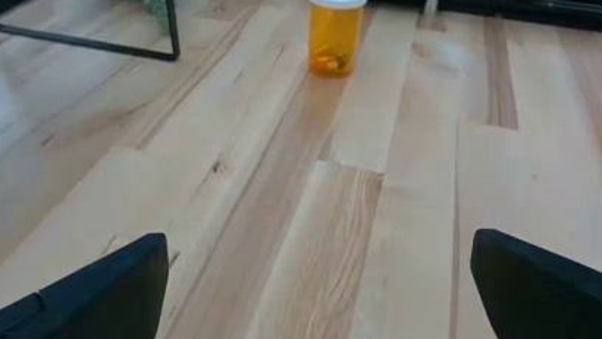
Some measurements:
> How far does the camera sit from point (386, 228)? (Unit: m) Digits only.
0.27
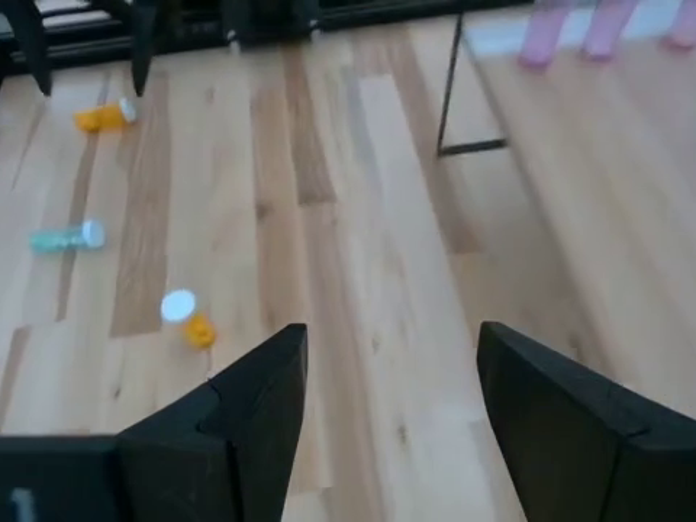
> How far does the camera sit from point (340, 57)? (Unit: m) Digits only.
0.60
